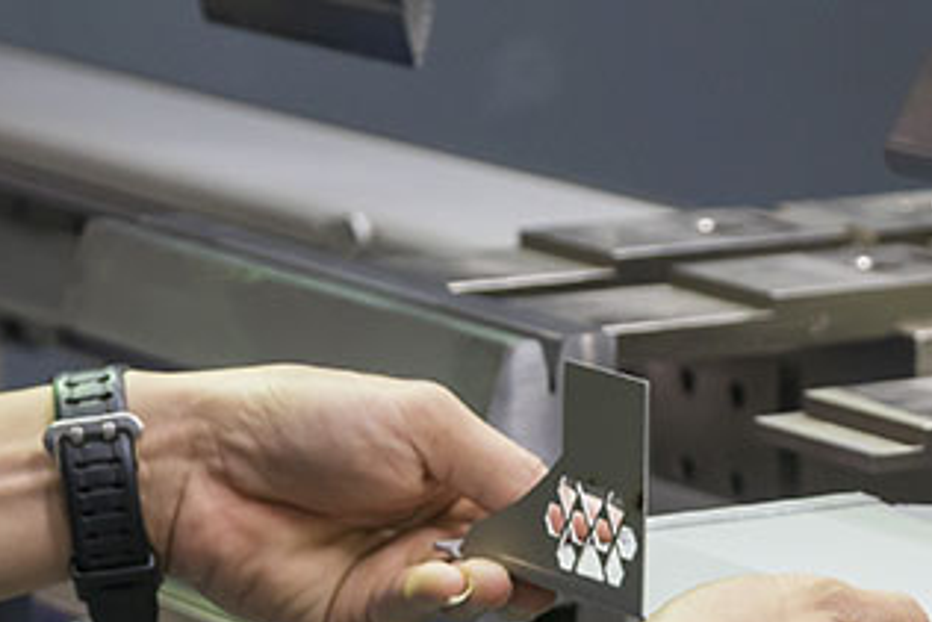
### Depth reading at the wristwatch at (104,502)? No need to be exact.
About 1.5m

### Guess how far the metal bracket at (585,499) is from the lens. No need to be exact.
About 1.4m

### Work out how far the spot at pixel (606,526) is from the camera's viewpoint. No need to be exact.
About 1.4m

### How far back from the lens is the spot at pixel (582,490)? No need to be exact.
About 1.4m

